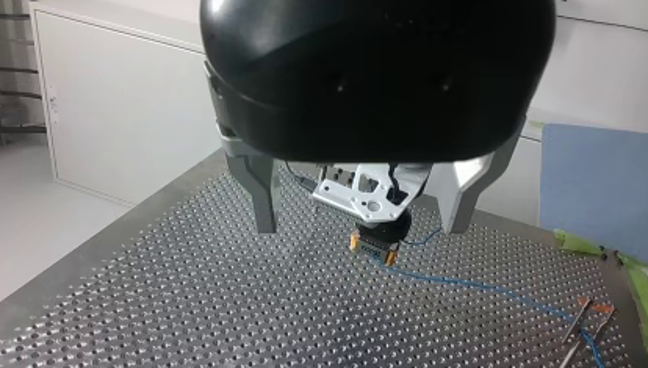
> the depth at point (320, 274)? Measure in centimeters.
Roughly 70.0 cm
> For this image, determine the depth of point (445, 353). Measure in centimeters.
Roughly 60.7 cm
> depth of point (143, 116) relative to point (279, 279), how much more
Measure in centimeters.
Roughly 101.8 cm
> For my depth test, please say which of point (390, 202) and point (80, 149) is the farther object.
Point (80, 149)
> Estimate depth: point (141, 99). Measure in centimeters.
Roughly 166.5 cm
